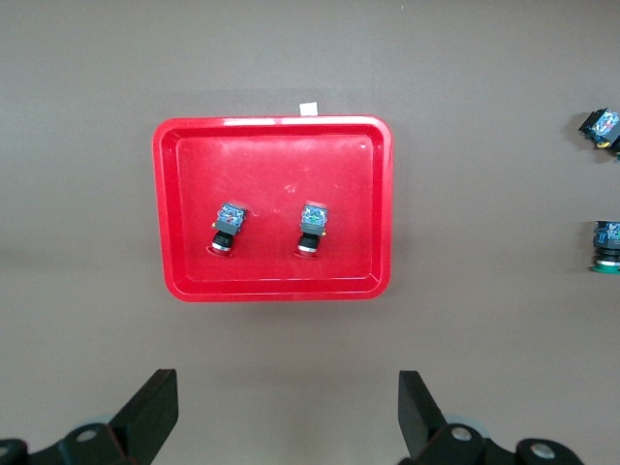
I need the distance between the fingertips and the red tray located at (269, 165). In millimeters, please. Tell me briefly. Something like 419 mm.
